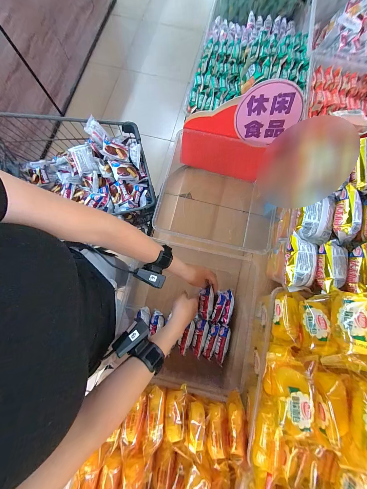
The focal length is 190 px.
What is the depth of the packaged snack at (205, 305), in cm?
52.2
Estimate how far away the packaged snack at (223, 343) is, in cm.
49.9
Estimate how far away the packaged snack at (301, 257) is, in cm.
32.7
